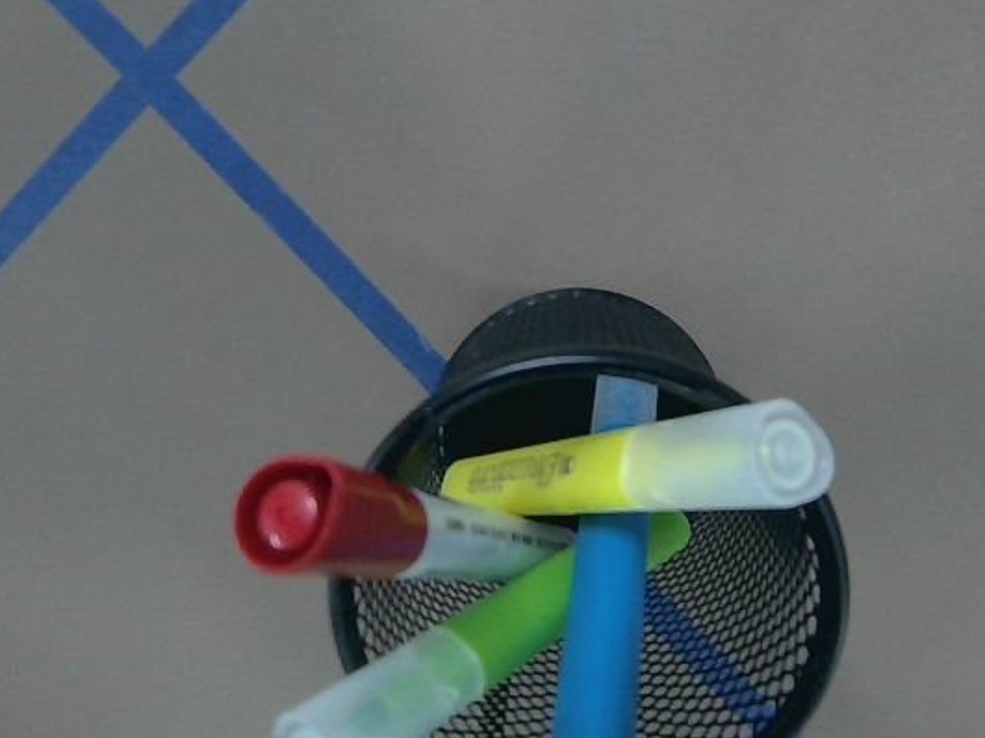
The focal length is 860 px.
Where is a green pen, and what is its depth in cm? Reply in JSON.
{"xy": [336, 737], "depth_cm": 12.9}
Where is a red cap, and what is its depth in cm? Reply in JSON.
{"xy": [312, 514], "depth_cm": 11.2}
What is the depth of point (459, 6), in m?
0.222
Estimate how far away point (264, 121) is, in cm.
23.0
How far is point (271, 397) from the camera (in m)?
0.244
